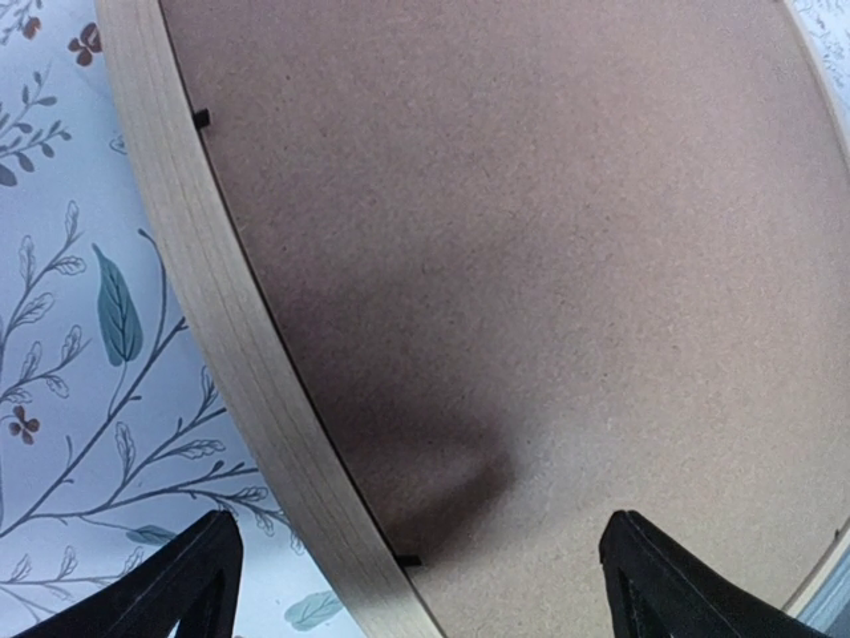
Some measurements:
### Should the TCP slide left or right to align with the wooden strip at x=219, y=298?
Left.

### How far forward, along the gripper's axis, is the wooden strip at x=219, y=298 from the tips of the jaws?
2.3 cm.

### My hand camera: how far up or down to the wooden strip at x=219, y=298 from my aim?
5.0 cm up.

